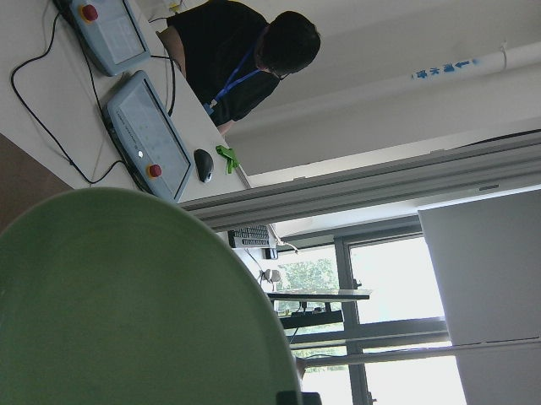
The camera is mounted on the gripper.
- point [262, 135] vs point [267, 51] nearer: Point [267, 51]
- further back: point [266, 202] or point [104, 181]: Point [104, 181]
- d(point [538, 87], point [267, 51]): 1.76 metres
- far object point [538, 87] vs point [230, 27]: Point [538, 87]
